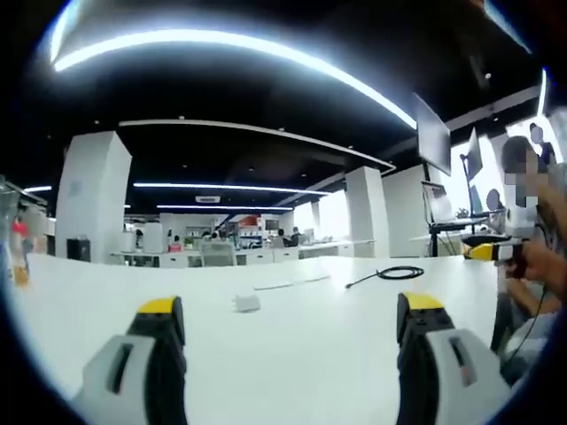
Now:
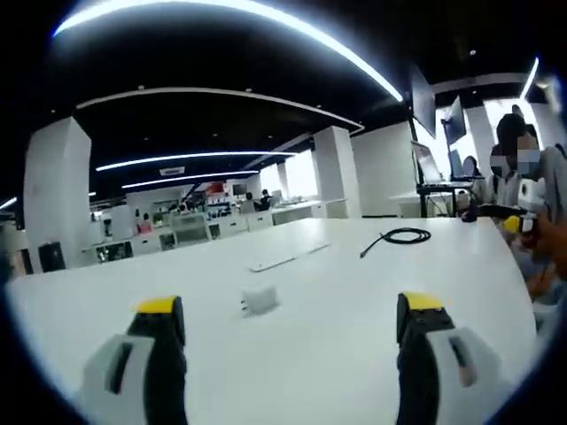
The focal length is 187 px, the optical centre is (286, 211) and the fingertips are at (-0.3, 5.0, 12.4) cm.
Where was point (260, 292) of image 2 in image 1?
[248, 296]
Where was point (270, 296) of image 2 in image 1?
[255, 300]
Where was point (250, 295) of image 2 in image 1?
[240, 296]
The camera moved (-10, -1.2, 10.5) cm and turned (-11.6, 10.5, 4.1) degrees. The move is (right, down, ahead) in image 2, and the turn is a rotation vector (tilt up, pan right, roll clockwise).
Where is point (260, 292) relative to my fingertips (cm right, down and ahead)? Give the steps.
Match in image 1: (248, 296)
Lens distortion: small
With the camera's turn undone = (248, 296) rotated by (11.6, -10.5, -4.1) degrees = (219, 260)
Shift in x = 219 - 260 = -41 px
Pixels from centre = 219 - 286 = -67 px
Depth = (focal length * move right - pixels from centre * move ahead) / shift = (187 * (-10) - (-67) * 10.5) / (-41) = (-1870 - (-703.5)) / (-41) = -1166.5 / (-41) = 28.5 cm
Right of the camera ≈ -4.2 cm
Down from the camera ≈ 13.3 cm
Offset = (right, down, depth) - fingertips = (-4.2, 13.3, 28.5) - (-0.3, 5.0, 12.4) = (-3.9, 8.3, 16.1) cm
If I closed now, would that point be between the fingertips? no
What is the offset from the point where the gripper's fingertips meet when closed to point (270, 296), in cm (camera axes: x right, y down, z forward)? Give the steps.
Match in image 1: (255, 300)
Lens distortion: small
With the camera's turn undone = (255, 300) rotated by (11.6, -10.5, -4.1) degrees = (227, 263)
Shift in x = 227 - 270 = -43 px
Pixels from centre = 227 - 286 = -59 px
Depth = (focal length * move right - pixels from centre * move ahead) / shift = (187 * (-10) - (-59) * 10.5) / (-43) = (-1870 - (-619.5)) / (-43) = -1250.5 / (-43) = 29.1 cm
Right of the camera ≈ -2.7 cm
Down from the camera ≈ 14.2 cm
Offset = (right, down, depth) - fingertips = (-2.7, 14.2, 29.1) - (-0.3, 5.0, 12.4) = (-2.4, 9.2, 16.7) cm
If I closed now, would that point be between the fingertips? no
